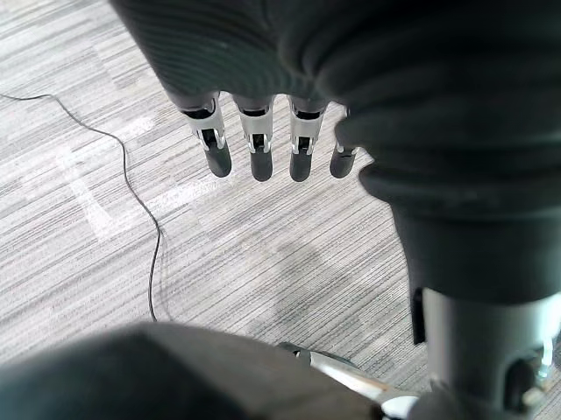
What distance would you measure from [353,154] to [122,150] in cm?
80.2

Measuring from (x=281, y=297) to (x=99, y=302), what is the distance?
41.0 cm

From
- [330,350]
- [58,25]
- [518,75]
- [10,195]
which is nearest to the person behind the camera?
[518,75]

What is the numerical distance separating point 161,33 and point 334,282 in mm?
601

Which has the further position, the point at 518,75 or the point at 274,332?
the point at 274,332

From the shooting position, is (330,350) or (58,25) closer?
(330,350)

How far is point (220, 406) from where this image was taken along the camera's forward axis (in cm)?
13.1

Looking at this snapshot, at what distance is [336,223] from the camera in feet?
2.180

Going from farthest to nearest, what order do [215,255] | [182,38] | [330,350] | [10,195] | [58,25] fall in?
[58,25], [10,195], [215,255], [330,350], [182,38]

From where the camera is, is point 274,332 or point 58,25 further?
point 58,25

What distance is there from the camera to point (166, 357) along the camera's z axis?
16.5 cm

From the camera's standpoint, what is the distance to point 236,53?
2.57 inches

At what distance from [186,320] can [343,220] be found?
1.414ft

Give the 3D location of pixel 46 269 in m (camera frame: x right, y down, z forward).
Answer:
(-0.571, 0.125, 0.627)

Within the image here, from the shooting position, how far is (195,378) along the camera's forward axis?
0.481 feet

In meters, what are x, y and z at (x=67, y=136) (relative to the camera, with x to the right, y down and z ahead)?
(-0.643, -0.236, 0.773)

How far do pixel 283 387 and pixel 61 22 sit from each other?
4.658 feet

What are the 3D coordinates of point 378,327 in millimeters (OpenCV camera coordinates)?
(196, 241, 581)

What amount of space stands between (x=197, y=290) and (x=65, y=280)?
31.2cm

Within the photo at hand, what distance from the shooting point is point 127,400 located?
0.153 meters

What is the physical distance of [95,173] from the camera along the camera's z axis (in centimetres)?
72.4

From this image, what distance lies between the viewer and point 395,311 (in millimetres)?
593

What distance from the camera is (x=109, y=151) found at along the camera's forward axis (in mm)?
749
